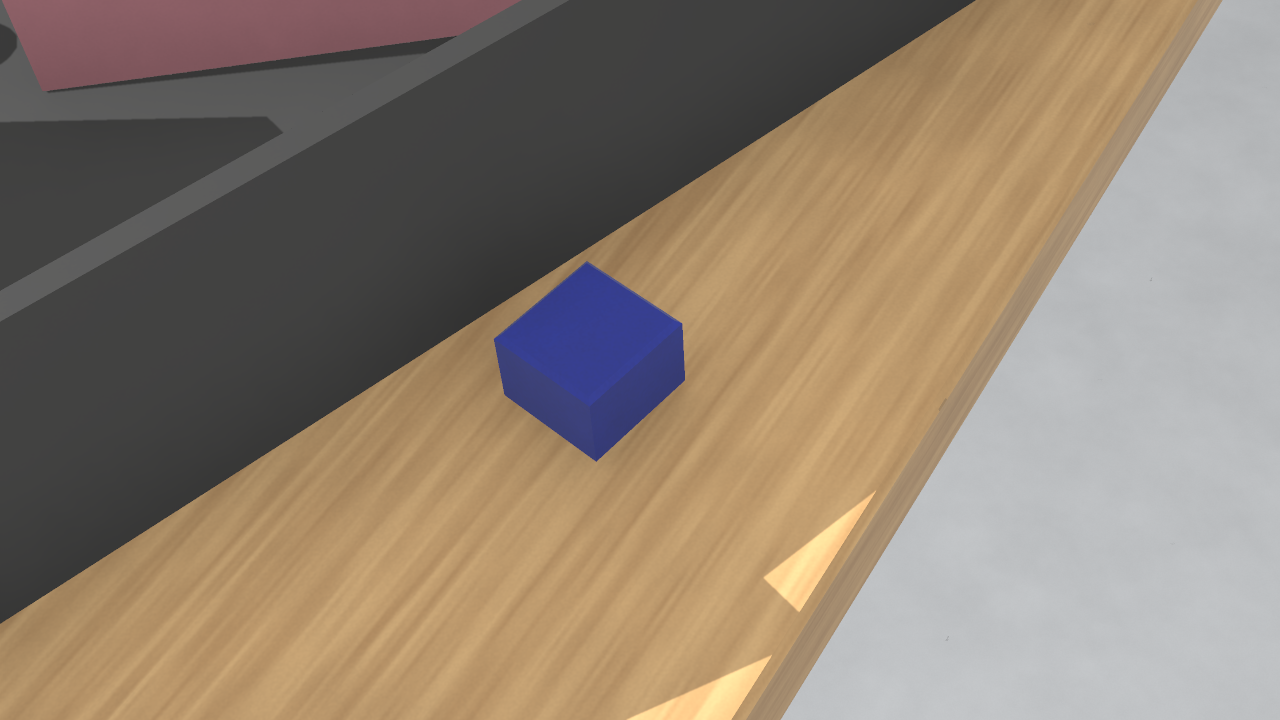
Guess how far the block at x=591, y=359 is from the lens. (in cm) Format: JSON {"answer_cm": 35.0}
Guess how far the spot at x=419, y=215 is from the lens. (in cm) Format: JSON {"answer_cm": 35.3}
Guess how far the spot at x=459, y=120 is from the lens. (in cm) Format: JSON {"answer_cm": 34.3}
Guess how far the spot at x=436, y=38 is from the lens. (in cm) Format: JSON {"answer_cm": 44.8}
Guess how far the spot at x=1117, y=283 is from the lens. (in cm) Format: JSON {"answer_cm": 118.1}
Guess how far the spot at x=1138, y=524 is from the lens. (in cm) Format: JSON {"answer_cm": 105.4}
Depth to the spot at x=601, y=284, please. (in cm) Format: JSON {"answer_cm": 36.3}
